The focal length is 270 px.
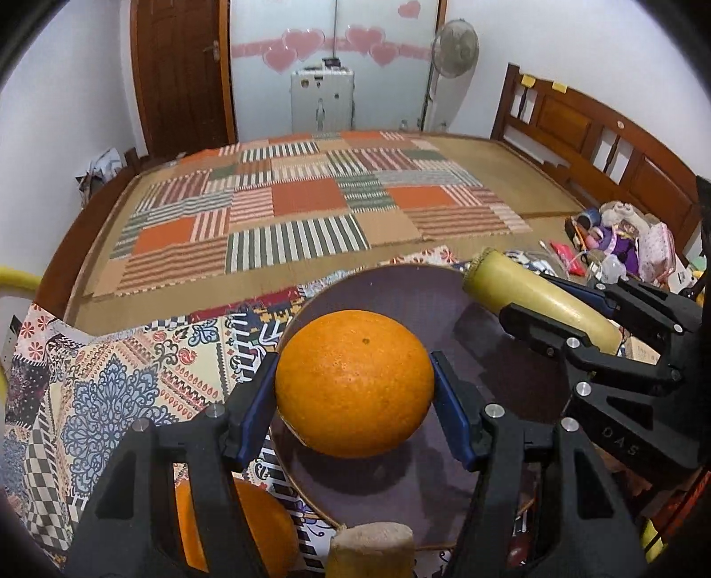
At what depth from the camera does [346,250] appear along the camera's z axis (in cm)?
53.7

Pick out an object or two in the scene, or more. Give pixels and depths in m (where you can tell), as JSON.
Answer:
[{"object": "dark purple plate", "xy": [443, 482], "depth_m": 0.117}, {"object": "sugarcane", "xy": [533, 300], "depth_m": 0.127}, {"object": "patchwork bed mat", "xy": [302, 214], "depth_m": 0.616}, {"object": "patterned cloth", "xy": [125, 378]}]

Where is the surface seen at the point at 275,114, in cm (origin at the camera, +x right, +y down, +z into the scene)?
(-55.8, -119.1, 156.0)

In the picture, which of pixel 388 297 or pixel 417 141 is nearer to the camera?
pixel 388 297

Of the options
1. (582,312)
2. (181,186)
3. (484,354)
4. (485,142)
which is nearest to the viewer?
(582,312)

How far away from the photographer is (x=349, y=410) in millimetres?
80

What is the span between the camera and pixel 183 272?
47.7 cm

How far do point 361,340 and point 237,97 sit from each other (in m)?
1.979

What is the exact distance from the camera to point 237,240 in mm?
547

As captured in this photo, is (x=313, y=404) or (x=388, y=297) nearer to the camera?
(x=313, y=404)

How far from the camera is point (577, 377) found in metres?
0.081

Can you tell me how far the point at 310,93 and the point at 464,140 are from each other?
2.913 feet

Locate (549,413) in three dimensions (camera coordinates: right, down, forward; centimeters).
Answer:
(12.7, 8.4, 13.3)

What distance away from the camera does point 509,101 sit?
1.094 meters

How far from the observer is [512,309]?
12.7 cm

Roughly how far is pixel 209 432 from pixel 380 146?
3.544 ft

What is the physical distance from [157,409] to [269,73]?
6.409 ft

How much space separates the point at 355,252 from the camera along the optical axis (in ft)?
1.760
